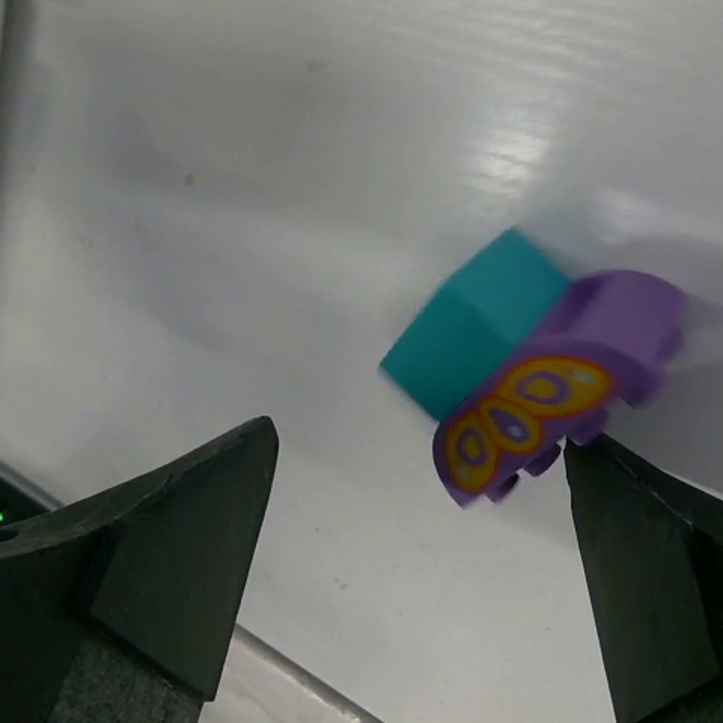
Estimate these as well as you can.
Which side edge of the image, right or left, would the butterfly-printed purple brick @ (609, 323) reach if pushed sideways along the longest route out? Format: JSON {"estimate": "left"}
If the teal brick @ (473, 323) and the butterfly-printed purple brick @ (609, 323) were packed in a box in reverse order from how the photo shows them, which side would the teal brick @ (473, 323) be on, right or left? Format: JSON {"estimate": "right"}
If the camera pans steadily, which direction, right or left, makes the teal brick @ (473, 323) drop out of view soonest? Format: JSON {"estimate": "left"}
